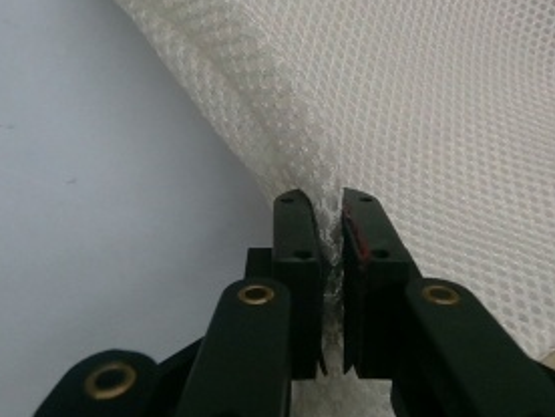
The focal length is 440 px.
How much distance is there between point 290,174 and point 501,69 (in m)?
0.126

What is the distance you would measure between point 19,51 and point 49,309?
10.4cm

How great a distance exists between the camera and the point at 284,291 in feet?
0.235

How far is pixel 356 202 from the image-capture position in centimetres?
10.3

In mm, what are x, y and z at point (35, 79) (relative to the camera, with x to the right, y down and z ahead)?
(-90, -48, 161)

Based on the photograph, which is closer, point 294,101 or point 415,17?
point 294,101

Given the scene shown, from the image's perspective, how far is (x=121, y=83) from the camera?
0.538ft

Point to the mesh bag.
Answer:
(475, 131)

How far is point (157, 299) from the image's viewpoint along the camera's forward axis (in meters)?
0.130

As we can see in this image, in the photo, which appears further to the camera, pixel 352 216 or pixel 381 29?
pixel 381 29

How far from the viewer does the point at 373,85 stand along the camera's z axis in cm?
17.0

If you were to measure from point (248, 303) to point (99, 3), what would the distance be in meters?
0.166

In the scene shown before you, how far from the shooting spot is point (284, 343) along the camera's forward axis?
2.40 inches

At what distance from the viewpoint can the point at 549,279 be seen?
0.469 feet

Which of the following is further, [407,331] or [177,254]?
[177,254]

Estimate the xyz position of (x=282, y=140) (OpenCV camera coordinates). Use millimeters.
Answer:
(1, -19, 120)

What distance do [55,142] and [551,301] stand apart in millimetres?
172

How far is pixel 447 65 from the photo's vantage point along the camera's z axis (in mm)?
181
